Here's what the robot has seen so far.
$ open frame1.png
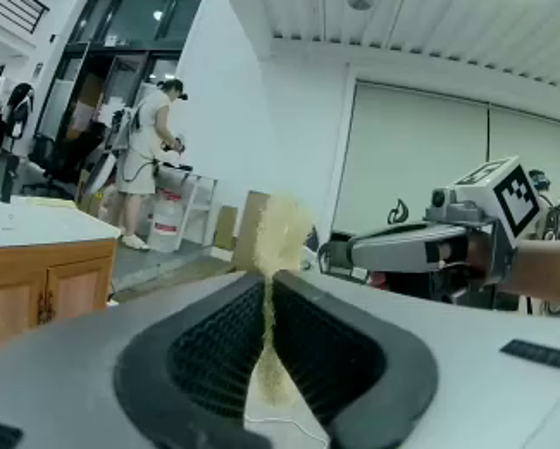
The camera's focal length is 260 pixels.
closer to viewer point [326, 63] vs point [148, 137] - point [148, 137]
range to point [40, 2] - 10.1 feet
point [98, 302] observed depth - 2.9 feet
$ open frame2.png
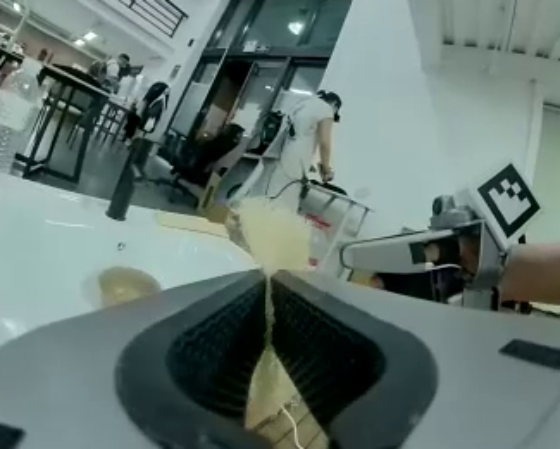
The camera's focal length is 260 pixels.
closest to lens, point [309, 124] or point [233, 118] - point [309, 124]
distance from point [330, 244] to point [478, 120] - 6.0 feet
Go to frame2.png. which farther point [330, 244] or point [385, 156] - point [385, 156]
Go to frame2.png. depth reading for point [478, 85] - 6.4 feet
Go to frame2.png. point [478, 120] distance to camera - 6.5 feet
